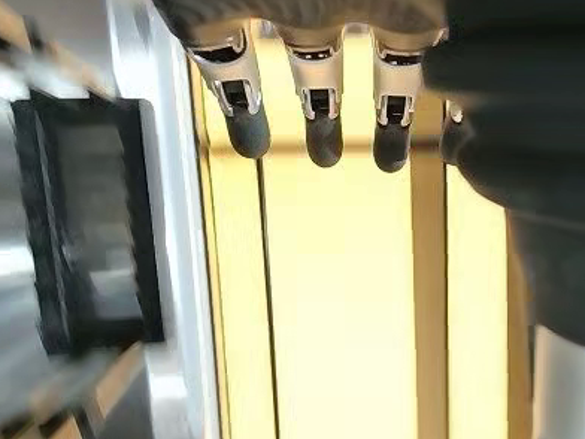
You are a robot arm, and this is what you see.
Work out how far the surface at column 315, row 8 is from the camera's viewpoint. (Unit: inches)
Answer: 3.2
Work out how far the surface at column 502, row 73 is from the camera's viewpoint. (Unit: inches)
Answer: 2.0
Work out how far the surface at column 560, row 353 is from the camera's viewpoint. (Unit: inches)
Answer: 2.2
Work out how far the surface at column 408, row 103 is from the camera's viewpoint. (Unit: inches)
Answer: 6.6
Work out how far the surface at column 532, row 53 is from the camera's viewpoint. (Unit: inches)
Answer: 1.9
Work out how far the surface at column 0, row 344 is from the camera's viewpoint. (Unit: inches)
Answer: 7.6
